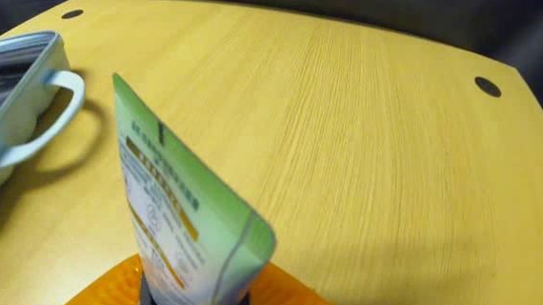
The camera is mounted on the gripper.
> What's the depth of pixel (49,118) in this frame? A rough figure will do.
30 centimetres
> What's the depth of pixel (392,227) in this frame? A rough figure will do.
27 centimetres
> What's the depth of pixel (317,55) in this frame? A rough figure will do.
47 centimetres
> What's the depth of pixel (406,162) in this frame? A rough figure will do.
32 centimetres
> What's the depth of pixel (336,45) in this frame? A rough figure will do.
50 centimetres
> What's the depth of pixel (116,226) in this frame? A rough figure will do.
23 centimetres
